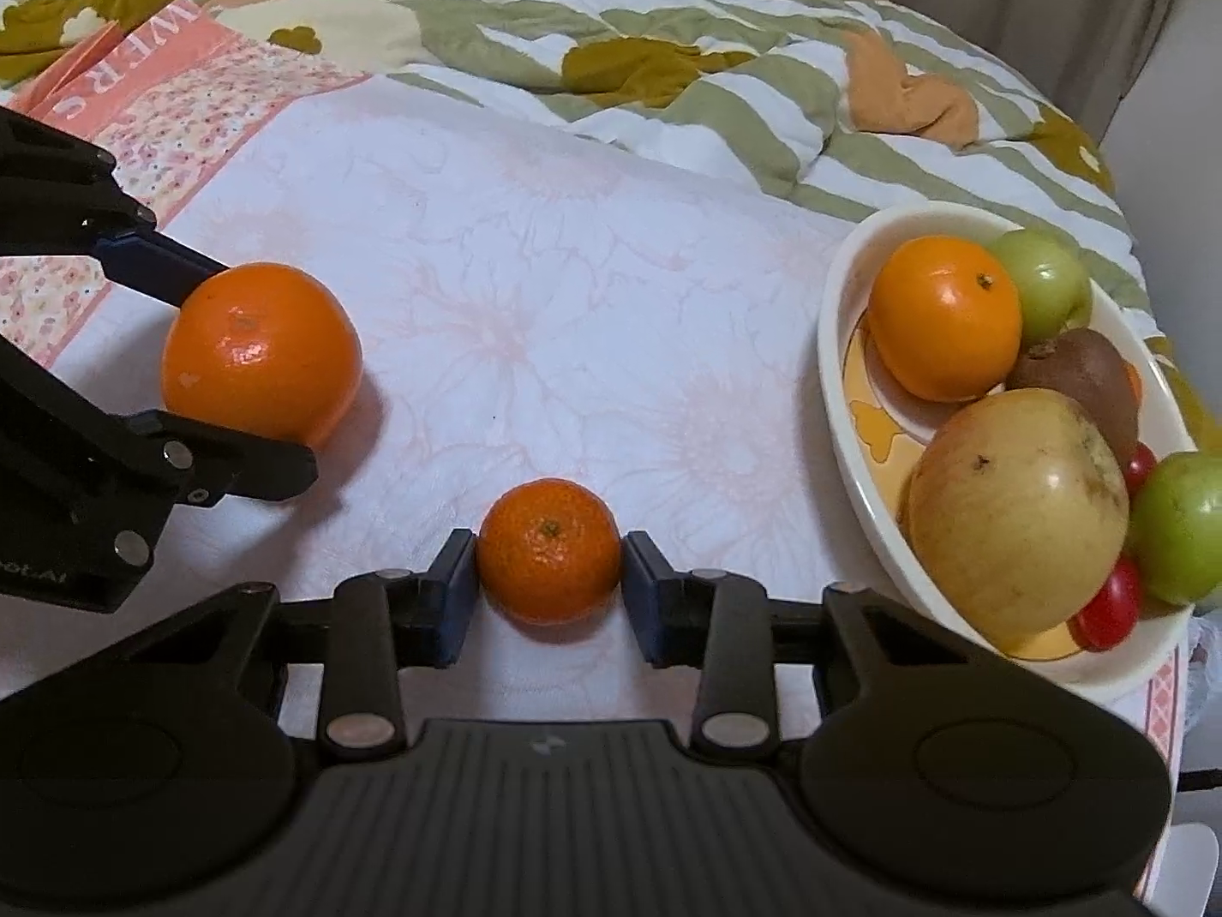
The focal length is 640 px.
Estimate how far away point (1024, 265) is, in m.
0.186
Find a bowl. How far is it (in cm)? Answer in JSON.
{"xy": [837, 399], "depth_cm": 16.6}
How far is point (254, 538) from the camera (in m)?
0.171
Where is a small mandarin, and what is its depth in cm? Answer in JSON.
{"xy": [550, 549], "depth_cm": 14.1}
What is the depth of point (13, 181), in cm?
11.2
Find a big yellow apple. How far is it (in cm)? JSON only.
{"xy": [1016, 511], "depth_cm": 12.8}
